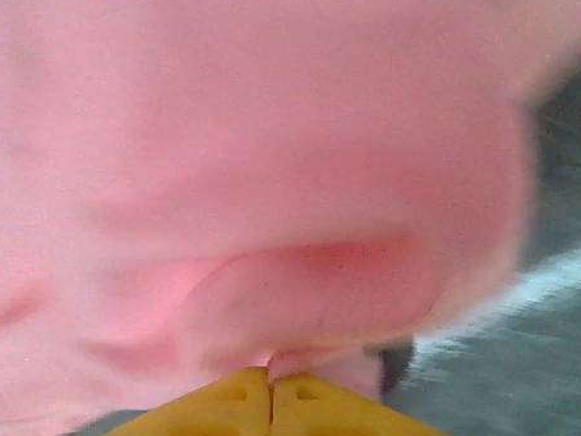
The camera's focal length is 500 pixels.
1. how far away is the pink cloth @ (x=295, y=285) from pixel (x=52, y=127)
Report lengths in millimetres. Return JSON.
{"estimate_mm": 93}
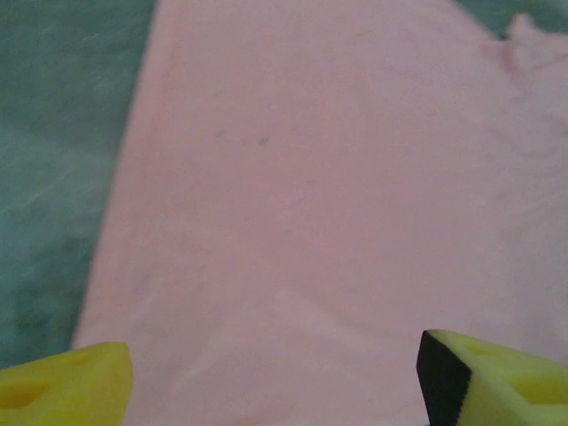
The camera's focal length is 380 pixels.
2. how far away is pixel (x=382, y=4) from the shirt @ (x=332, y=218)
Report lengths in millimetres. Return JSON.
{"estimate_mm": 224}
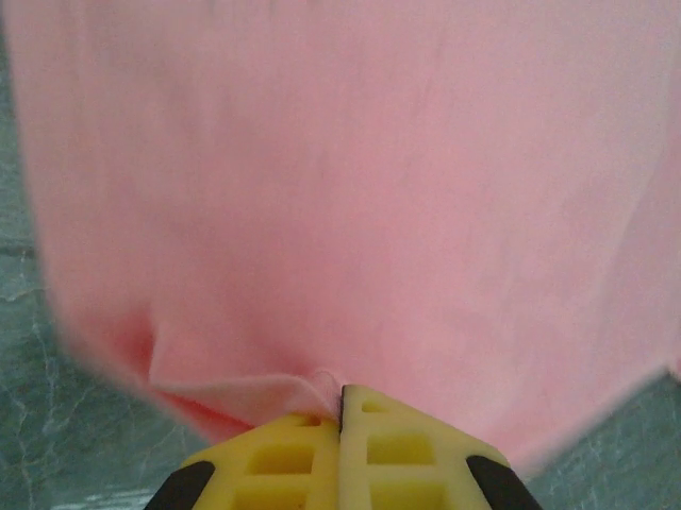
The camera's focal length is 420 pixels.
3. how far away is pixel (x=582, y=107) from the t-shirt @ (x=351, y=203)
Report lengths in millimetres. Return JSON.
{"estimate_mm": 159}
